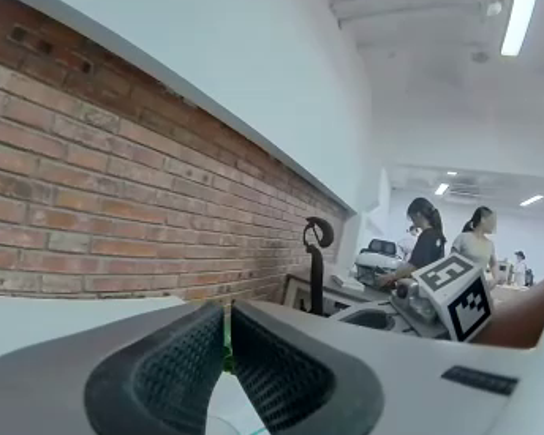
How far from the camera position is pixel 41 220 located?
0.432 meters

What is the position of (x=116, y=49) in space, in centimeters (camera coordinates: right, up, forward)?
(-38.9, 42.9, 43.4)

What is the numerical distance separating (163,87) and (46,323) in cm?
76.1

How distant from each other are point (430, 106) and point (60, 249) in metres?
4.054

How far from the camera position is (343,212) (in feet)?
9.939

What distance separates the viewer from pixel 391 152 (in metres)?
3.138

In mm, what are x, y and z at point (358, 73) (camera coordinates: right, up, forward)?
(1022, 1555, 2365)

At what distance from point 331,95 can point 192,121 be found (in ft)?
4.095

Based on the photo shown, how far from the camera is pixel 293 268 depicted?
6.214 ft

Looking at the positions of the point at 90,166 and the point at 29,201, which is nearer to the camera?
the point at 29,201

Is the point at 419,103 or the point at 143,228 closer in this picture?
the point at 143,228

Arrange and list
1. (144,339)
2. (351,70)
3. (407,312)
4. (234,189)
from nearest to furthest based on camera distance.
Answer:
(144,339) < (407,312) < (234,189) < (351,70)

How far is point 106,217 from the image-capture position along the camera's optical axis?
0.591 metres

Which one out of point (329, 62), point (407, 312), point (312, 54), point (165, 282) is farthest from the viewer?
point (329, 62)

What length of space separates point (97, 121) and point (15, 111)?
21.9 cm

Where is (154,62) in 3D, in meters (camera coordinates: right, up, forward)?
(-0.301, 0.409, 0.495)

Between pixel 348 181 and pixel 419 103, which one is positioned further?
pixel 419 103

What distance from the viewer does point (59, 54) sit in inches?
14.21

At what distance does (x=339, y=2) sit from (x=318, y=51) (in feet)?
2.084

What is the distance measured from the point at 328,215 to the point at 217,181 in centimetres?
168.6

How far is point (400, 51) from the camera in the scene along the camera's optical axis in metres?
2.240

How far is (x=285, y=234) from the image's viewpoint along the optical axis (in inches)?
65.08

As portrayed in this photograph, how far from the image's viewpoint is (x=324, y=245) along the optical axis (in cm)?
136.3
